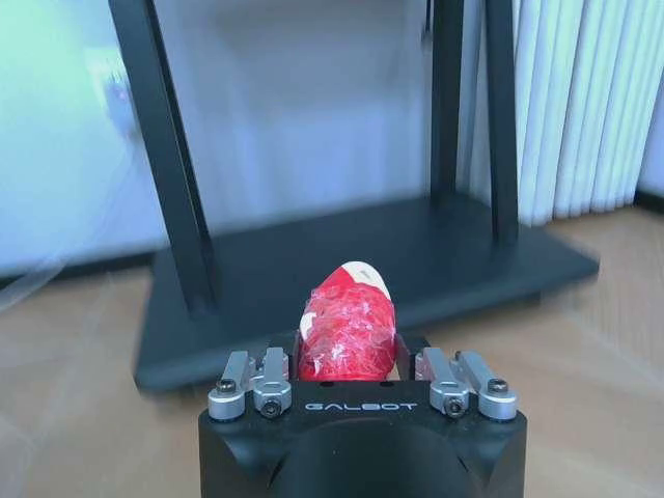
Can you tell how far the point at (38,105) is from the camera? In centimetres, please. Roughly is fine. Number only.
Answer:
74
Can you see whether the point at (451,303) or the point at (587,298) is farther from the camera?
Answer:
point at (587,298)
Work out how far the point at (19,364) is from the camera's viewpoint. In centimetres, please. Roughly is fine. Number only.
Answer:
67
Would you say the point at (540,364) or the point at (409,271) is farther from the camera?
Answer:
point at (409,271)
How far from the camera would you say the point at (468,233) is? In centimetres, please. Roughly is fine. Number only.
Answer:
76
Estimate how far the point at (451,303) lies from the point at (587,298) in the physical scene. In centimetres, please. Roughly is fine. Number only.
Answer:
29
